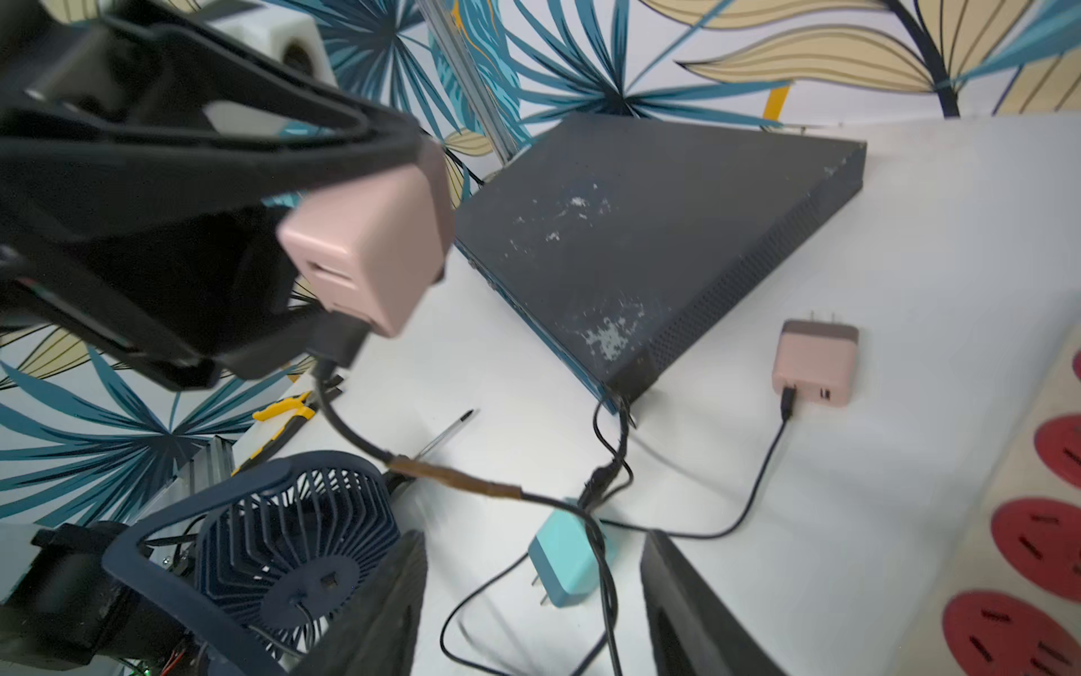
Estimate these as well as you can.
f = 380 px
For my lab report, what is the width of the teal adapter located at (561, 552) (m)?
0.039 metres
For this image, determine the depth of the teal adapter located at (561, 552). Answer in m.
0.240 metres
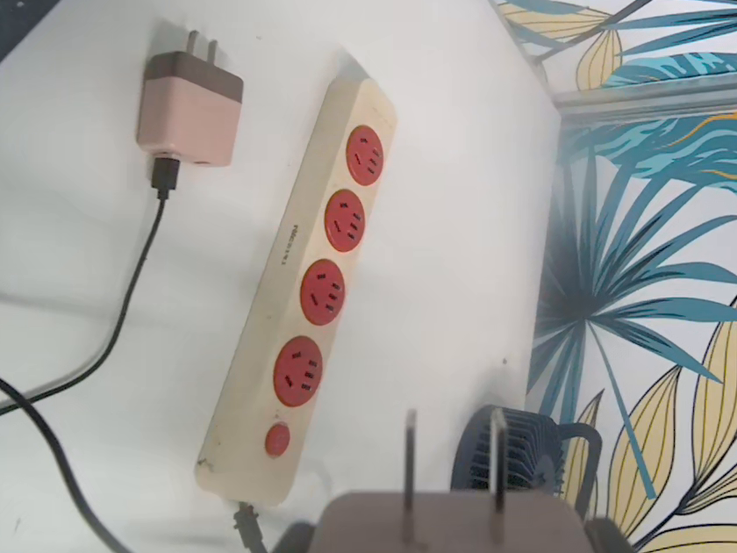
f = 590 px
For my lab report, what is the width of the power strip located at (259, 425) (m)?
0.051 metres
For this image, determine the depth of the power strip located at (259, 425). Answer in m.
0.315 metres
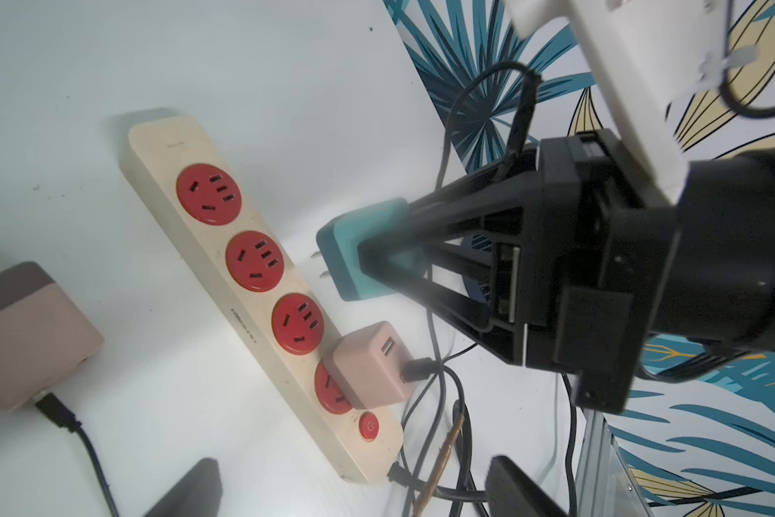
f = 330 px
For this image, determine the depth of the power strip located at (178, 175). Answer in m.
0.190 metres
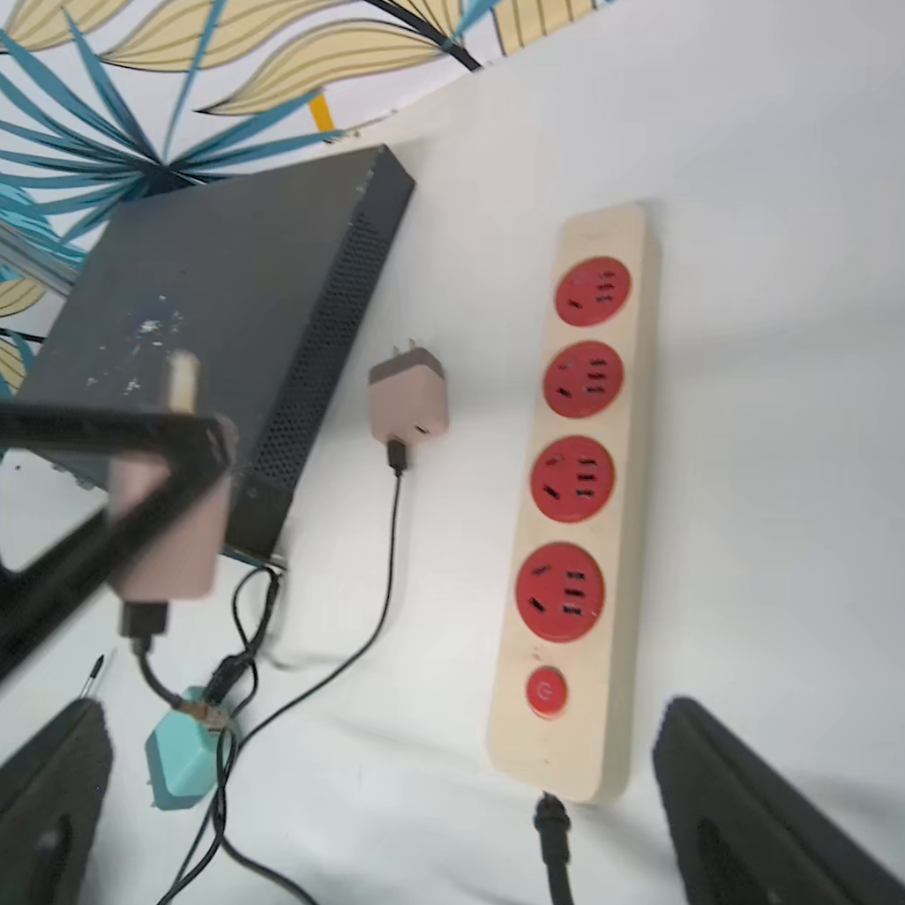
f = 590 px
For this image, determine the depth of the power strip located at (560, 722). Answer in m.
0.222 metres
